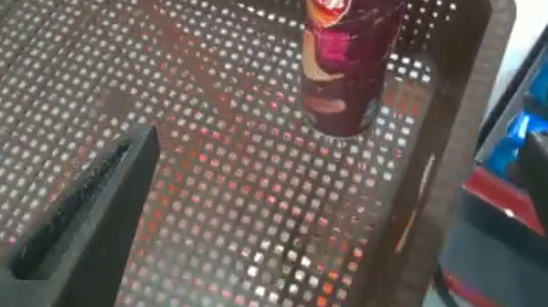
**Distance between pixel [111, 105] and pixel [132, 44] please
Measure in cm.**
6.5

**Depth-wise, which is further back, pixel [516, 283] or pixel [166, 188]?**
pixel [516, 283]

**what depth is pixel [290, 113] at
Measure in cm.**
39.1

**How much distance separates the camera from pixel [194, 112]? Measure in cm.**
40.1

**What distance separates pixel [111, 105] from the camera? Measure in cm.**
41.2

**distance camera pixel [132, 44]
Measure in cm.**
43.8

